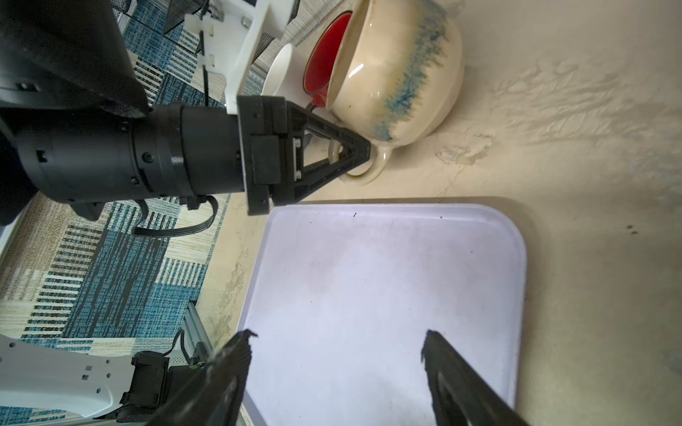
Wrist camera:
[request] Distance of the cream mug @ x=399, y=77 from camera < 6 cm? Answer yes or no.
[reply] No.
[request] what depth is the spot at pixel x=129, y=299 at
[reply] Approx. 64 cm.
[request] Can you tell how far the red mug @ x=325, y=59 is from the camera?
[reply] Approx. 30 cm.
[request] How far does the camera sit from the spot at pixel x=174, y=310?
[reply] Approx. 71 cm.
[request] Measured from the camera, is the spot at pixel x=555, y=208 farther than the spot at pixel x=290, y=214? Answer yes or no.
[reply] No.
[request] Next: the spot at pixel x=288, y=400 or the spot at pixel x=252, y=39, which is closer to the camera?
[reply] The spot at pixel x=252, y=39.
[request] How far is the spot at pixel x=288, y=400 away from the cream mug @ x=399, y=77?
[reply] Approx. 33 cm.
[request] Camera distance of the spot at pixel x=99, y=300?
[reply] Approx. 61 cm.
